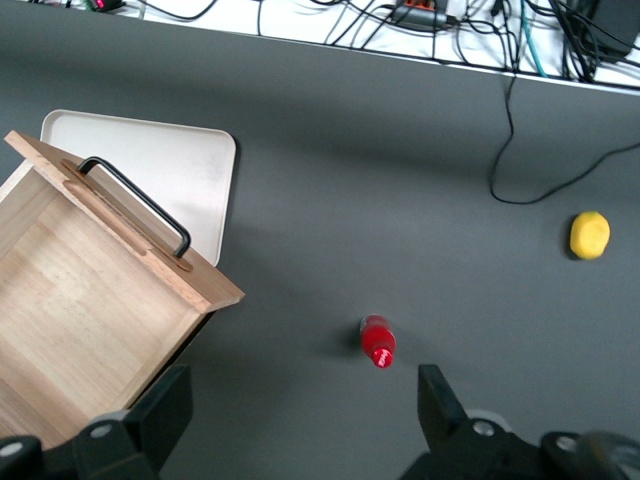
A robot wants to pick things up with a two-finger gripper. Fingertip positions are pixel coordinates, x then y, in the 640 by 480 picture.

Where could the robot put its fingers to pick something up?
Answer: [[356, 340], [402, 365]]

